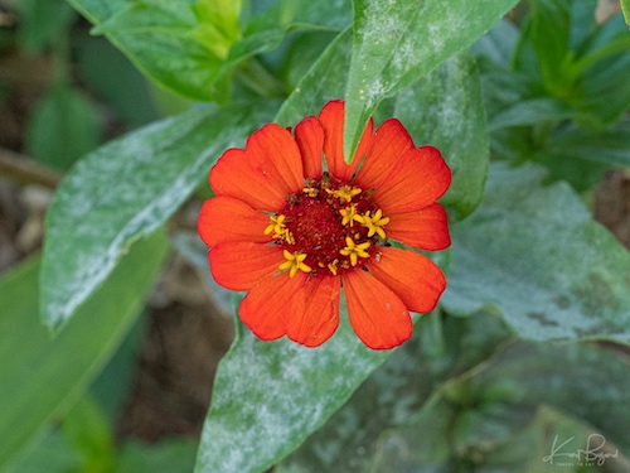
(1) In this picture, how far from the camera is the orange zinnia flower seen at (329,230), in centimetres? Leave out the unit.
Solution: 24.2
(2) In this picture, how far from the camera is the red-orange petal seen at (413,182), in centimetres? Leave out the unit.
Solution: 22.9
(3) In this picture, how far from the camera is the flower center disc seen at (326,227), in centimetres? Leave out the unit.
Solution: 24.2
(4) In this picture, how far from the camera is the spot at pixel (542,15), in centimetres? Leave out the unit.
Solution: 27.2
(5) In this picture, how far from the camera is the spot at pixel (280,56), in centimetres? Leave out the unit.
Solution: 29.0
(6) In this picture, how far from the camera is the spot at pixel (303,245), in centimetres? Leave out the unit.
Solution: 24.0
